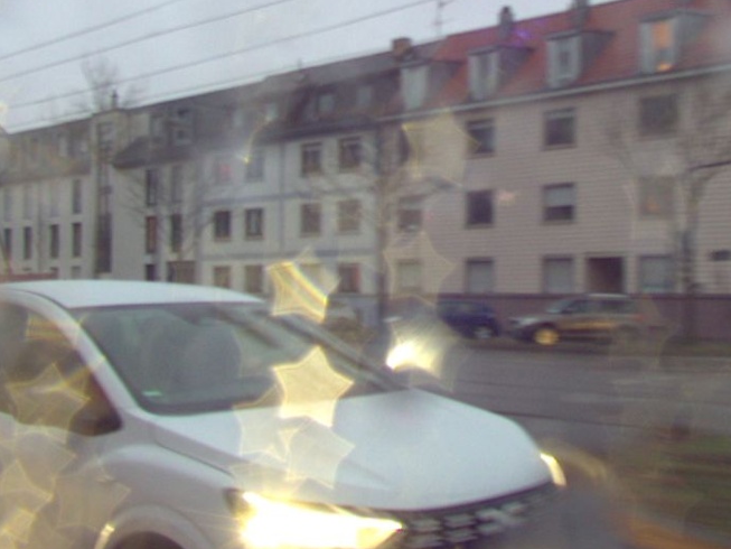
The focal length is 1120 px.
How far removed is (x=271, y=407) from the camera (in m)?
4.79

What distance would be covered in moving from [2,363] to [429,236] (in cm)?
4671

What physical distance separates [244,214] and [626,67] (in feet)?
78.9

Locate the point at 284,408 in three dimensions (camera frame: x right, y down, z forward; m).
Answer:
(-0.35, 0.56, 4.81)

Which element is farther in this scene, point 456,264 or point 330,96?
point 330,96

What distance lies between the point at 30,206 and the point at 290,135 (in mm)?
28102

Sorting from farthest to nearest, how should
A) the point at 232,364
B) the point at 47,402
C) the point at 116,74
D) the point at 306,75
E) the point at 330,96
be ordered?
the point at 306,75 > the point at 330,96 > the point at 116,74 > the point at 232,364 > the point at 47,402

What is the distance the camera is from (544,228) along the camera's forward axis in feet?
153

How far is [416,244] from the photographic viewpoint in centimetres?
5198

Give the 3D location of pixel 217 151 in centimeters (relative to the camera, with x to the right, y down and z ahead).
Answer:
(-825, -666, 6248)

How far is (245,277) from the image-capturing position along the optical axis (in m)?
61.2

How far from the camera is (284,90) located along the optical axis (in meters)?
65.2

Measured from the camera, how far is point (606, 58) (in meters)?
46.8

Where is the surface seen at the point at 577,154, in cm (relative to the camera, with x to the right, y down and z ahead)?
(869, -479, 4570)

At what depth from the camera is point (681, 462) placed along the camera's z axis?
8.04 meters

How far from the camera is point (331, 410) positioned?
497cm

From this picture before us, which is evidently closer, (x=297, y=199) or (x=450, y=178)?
(x=450, y=178)

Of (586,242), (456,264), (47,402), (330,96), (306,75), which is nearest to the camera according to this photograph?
(47,402)

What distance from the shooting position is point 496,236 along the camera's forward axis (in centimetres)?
4857

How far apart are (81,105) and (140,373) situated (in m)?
28.3

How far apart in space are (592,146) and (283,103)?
21.3 meters

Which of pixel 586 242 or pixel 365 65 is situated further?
pixel 365 65

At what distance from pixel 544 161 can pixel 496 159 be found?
8.27 feet
